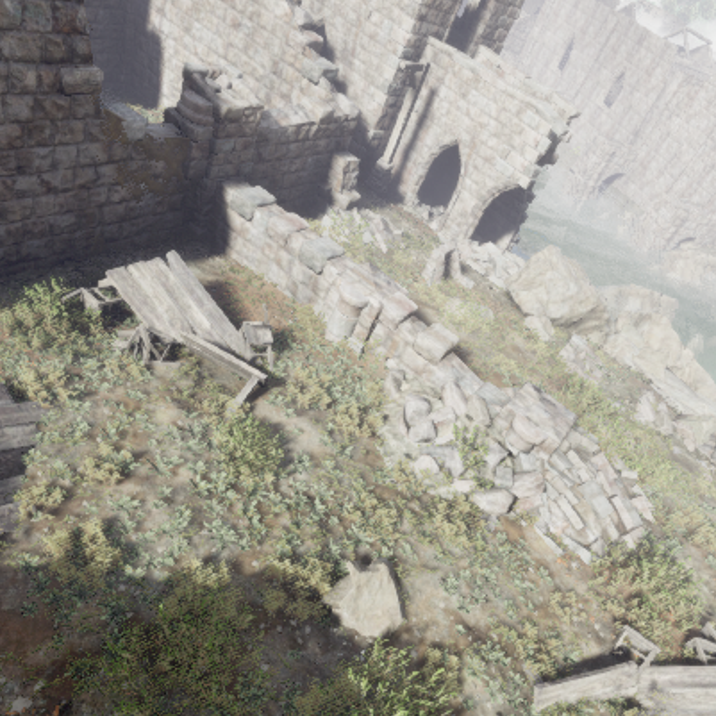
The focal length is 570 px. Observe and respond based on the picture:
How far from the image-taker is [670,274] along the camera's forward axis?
116 feet

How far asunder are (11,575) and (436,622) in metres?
5.73

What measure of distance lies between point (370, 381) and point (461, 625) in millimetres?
5576

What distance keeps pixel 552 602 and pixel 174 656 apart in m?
5.90

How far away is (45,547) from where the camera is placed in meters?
7.41

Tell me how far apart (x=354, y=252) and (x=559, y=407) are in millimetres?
7944

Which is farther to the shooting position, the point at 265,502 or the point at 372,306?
the point at 372,306

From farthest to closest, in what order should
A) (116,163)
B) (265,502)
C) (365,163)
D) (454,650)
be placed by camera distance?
(365,163) → (116,163) → (265,502) → (454,650)

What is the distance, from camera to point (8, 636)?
21.5ft

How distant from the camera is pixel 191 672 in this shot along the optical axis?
675cm

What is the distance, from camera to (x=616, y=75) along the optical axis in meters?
47.1

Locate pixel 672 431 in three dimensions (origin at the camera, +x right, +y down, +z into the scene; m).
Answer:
(8.15, 1.92, 14.44)

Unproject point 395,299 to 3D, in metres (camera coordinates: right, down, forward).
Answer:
(0.86, -1.28, 12.81)

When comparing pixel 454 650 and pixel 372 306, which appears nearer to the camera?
pixel 454 650

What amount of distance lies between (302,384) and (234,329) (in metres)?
1.81

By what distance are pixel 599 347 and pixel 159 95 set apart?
17450 millimetres

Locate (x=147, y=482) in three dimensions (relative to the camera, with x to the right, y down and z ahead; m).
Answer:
(-3.21, 1.94, 8.76)

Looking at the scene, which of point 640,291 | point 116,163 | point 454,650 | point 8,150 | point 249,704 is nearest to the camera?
point 249,704

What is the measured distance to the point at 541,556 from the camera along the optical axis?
9.89 m

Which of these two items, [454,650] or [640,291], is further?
[640,291]

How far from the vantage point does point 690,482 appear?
42.4 feet

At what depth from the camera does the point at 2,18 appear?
8970 mm

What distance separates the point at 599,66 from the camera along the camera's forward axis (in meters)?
48.8
